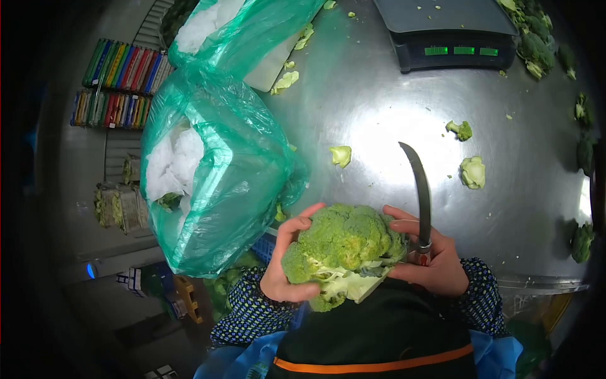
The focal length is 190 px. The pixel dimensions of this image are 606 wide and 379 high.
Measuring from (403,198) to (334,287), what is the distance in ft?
0.92

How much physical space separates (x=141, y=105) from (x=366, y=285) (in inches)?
122.04

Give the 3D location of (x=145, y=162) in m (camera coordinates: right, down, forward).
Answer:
(-0.590, -0.088, 0.502)

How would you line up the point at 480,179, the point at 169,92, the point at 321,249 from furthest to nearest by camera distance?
the point at 169,92 → the point at 480,179 → the point at 321,249

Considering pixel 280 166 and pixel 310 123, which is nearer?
pixel 280 166

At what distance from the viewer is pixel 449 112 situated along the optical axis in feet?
1.09

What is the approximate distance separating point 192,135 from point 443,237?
1.655ft

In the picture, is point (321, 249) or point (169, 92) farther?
point (169, 92)

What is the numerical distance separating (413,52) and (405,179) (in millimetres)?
288

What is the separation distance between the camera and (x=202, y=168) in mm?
340

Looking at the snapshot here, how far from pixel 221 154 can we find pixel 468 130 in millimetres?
501

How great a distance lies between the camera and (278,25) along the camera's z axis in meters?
0.39

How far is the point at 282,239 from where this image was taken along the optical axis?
22.9 centimetres

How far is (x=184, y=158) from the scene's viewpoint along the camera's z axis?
0.40 m

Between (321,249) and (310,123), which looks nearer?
(321,249)

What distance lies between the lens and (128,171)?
7.215ft

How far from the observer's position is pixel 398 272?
0.585 feet

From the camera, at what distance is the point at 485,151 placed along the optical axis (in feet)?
0.97

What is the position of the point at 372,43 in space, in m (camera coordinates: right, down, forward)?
(0.167, -0.388, 0.398)

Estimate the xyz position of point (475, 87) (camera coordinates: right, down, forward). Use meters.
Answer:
(0.395, -0.240, 0.286)

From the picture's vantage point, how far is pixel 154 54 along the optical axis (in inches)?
59.16

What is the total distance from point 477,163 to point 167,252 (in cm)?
79.0

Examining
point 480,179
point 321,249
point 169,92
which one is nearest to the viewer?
point 321,249
